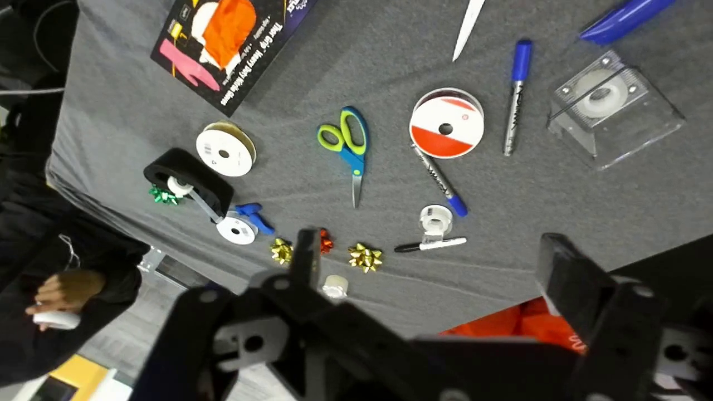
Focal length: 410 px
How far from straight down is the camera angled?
Approximately 46 degrees.
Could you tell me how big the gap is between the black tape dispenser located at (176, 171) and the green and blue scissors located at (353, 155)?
Approximately 239 millimetres.
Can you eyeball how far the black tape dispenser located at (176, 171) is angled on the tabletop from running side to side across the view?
Approximately 38 degrees.
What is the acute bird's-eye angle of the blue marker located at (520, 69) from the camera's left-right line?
Approximately 81 degrees.
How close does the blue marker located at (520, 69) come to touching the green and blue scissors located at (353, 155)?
Approximately 205 millimetres.
